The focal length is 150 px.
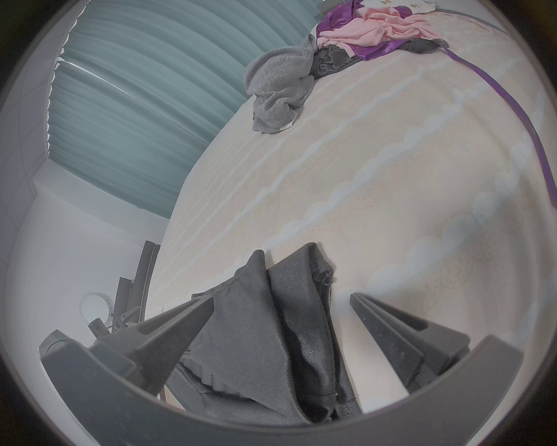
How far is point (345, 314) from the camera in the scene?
0.084 meters

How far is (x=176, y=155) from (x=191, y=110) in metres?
0.527

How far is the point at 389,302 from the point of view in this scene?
7.0 cm

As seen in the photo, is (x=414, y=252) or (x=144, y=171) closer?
(x=414, y=252)

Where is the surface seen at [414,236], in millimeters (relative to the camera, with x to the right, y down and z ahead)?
(83, 8, 73)

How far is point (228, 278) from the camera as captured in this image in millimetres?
183

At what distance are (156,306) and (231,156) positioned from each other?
2.055 ft

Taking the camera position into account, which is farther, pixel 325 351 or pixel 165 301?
pixel 165 301

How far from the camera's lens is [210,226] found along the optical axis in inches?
11.52

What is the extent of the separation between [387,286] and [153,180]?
2.262 m

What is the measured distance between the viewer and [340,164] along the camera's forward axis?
0.134m

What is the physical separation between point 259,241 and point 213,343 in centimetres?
14.2

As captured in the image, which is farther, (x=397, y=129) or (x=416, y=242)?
(x=397, y=129)

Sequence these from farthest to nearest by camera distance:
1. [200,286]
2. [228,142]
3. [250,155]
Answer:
1. [228,142]
2. [250,155]
3. [200,286]

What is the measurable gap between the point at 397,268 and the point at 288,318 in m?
0.082

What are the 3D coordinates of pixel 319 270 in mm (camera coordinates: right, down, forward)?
(29, 33, 101)

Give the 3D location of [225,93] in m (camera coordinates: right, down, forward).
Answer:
(-0.452, -1.098, 0.993)

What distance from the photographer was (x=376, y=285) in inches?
3.10

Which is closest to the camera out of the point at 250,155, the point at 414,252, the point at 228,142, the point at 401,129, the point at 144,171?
the point at 414,252

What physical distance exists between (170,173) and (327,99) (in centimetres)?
193.1

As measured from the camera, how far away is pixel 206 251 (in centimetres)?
26.4

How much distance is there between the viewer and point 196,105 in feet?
3.313

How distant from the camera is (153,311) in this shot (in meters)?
0.458
